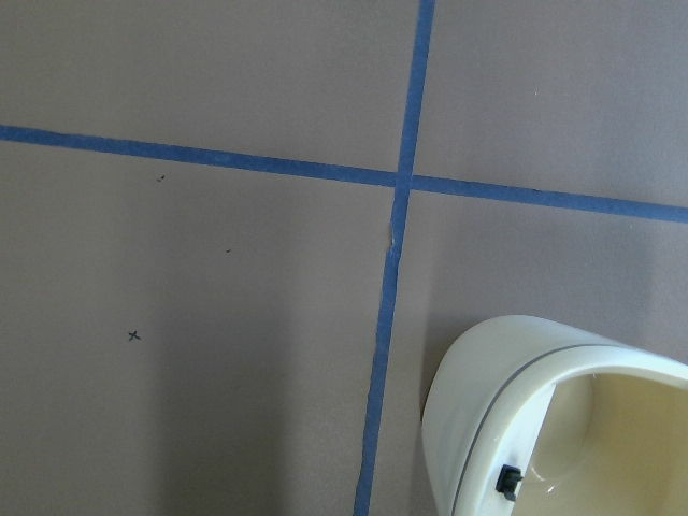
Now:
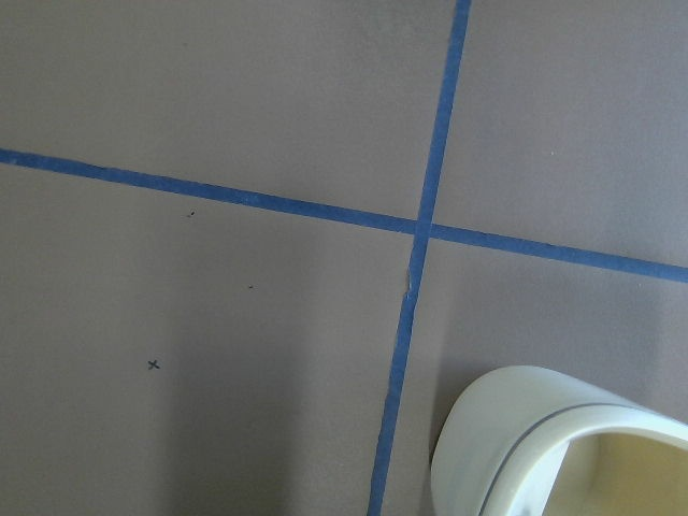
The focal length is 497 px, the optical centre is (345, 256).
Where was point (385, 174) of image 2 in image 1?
[361, 125]
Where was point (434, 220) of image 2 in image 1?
[415, 171]
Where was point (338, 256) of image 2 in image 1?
[316, 214]
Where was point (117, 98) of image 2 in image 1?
[75, 59]
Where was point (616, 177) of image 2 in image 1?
[603, 116]
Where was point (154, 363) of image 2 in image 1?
[134, 334]
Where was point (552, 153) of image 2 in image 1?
[535, 93]
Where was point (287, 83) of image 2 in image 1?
[253, 33]
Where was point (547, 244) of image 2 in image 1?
[533, 190]
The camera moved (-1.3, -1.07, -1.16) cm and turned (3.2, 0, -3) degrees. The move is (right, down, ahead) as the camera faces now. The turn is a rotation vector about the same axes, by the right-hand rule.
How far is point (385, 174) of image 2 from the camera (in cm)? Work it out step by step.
In image 1: (361, 125)
Lens distortion: small
Without the rotation = (361, 125) rotated by (-3.2, 0, 3) degrees = (367, 155)
Disparity in y = 155 - 174 = -19 px
Pixels from centre = 155 - 256 = -101 px
Depth = (focal length * move down - pixels from centre * move ahead) / disparity = (497 * (-1.07) - (-101) * (-1.16)) / (-19) = (-531.79 - 117.16) / (-19) = -648.95 / (-19) = 34.2 cm
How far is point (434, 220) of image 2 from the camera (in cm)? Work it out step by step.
In image 1: (415, 171)
Lens distortion: small
Without the rotation = (415, 171) rotated by (-3.2, 0, 3) degrees = (418, 203)
Disparity in y = 203 - 220 = -17 px
Pixels from centre = 203 - 256 = -53 px
Depth = (focal length * move down - pixels from centre * move ahead) / disparity = (497 * (-1.07) - (-53) * (-1.16)) / (-17) = (-531.79 - 61.48) / (-17) = -593.27 / (-17) = 34.9 cm
